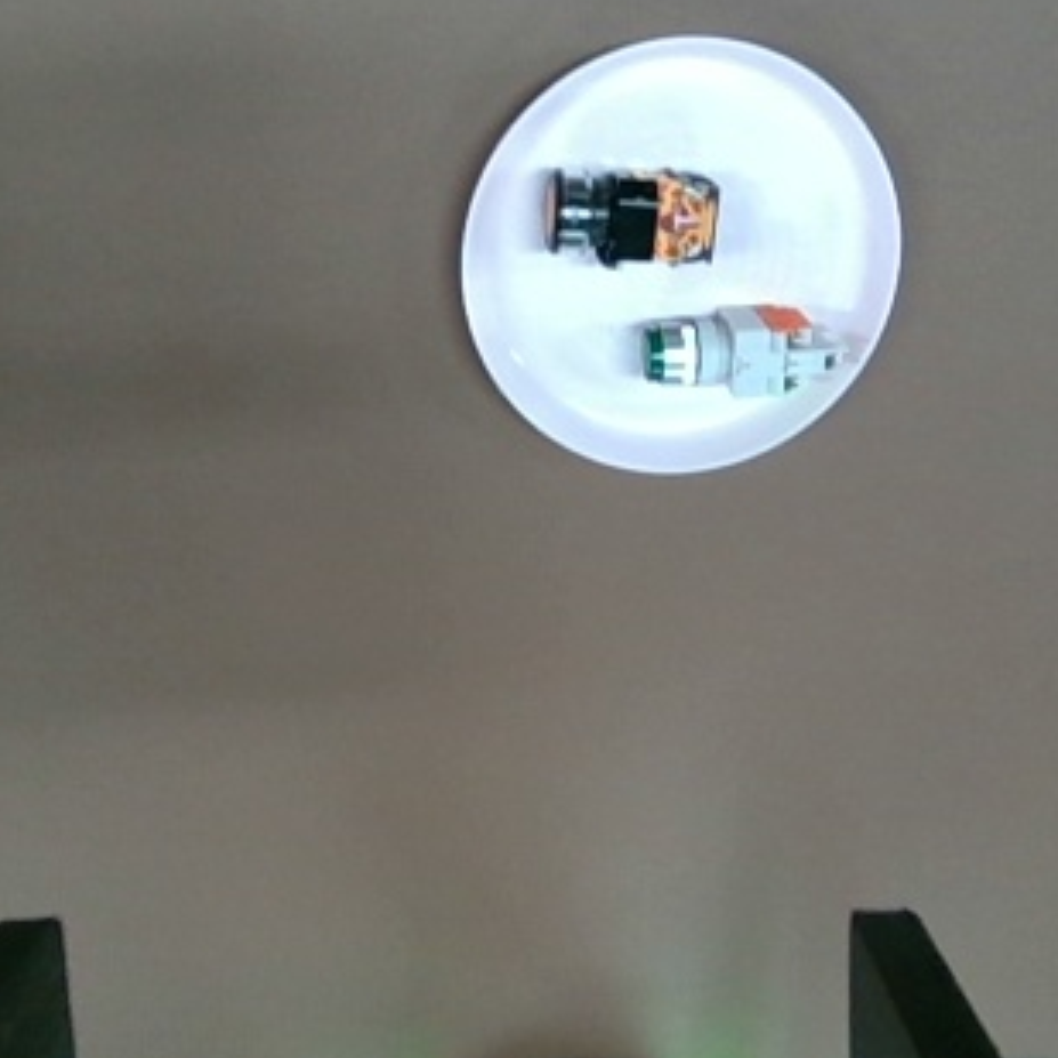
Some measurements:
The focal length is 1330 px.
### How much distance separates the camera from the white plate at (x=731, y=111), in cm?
53.8

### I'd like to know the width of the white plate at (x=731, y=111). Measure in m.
0.185

